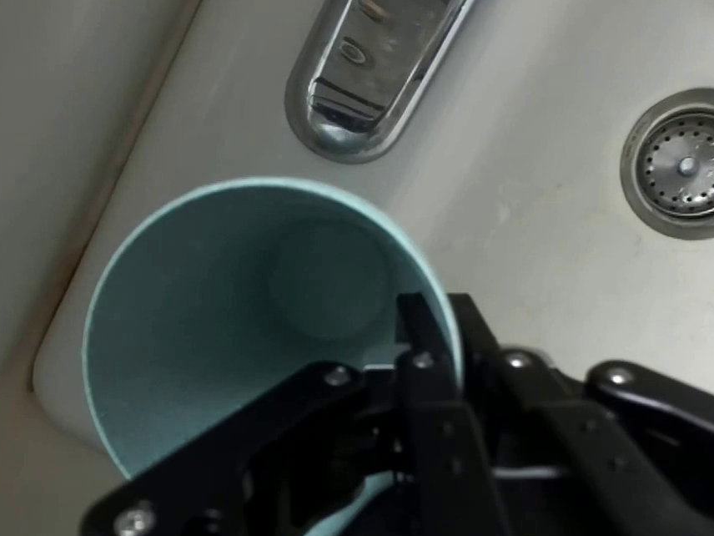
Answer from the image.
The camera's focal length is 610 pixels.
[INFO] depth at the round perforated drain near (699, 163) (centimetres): 49
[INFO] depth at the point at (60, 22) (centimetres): 22
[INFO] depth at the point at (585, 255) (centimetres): 49
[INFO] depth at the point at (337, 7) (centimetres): 27
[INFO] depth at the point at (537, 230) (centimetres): 49
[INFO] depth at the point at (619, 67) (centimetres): 47
